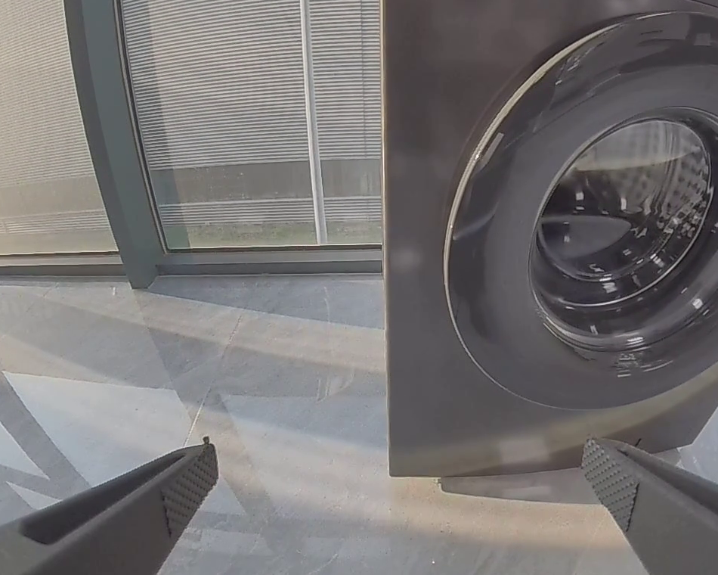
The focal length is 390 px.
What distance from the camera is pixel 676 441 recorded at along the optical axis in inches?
22.41

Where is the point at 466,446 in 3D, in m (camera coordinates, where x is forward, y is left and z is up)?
(0.568, -0.161, -0.245)

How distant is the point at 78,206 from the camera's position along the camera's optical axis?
3.920 feet

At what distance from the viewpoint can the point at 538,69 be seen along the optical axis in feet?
0.840

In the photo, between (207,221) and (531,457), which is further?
(207,221)

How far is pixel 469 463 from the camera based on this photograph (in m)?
0.599

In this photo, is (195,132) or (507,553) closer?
(507,553)

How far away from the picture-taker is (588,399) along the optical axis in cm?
48.1

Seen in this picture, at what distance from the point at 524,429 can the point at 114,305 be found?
117.7 centimetres

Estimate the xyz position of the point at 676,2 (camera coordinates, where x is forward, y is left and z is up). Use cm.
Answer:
(22.0, -27.4, 24.4)

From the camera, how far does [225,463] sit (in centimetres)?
68.7

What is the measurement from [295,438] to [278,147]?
775 millimetres

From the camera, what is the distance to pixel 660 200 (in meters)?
0.382

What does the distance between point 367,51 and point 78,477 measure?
1.165 metres

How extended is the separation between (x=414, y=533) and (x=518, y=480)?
0.667 feet

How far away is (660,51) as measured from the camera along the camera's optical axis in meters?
0.242

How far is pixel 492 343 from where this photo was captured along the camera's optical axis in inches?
15.99

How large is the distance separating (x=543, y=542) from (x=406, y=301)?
465mm

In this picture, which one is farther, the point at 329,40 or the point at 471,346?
the point at 329,40

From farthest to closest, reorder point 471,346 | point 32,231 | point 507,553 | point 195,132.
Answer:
point 32,231 > point 195,132 > point 507,553 > point 471,346

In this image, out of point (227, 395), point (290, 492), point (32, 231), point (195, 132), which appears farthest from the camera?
point (32, 231)

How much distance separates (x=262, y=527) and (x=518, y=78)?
0.702 metres

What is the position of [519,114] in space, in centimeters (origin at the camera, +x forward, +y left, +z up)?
(27.4, -12.6, 13.5)
